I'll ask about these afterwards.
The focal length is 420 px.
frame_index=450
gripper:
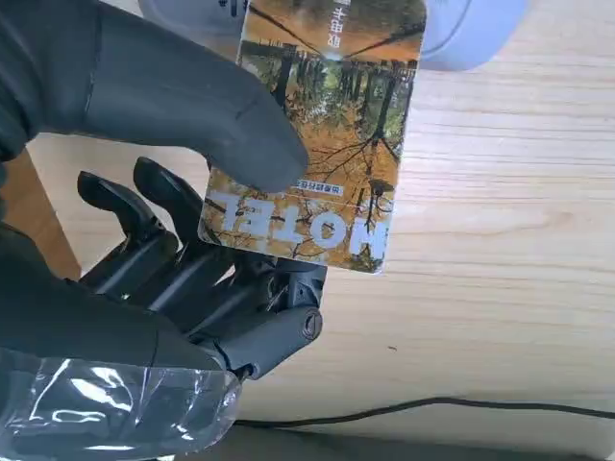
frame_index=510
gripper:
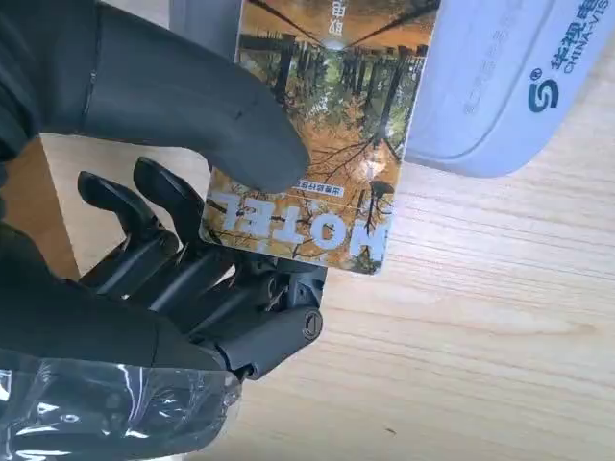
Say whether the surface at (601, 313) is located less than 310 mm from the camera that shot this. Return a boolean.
true
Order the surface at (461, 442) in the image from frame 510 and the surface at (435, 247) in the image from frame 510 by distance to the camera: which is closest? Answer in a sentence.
In the comparison between the surface at (461, 442) in the image from frame 510 and the surface at (435, 247) in the image from frame 510, the closer to the camera is the surface at (435, 247) in the image from frame 510.
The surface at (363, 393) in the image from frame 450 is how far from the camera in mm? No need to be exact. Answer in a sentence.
The surface at (363, 393) in the image from frame 450 has a depth from the camera of 316 mm.
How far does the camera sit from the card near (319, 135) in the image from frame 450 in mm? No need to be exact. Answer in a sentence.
Seen from the camera, the card near (319, 135) in the image from frame 450 lies at a depth of 122 mm.
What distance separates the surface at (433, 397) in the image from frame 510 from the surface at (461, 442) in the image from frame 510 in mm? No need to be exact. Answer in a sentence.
The direct distance between the surface at (433, 397) in the image from frame 510 and the surface at (461, 442) in the image from frame 510 works out to 44 mm.
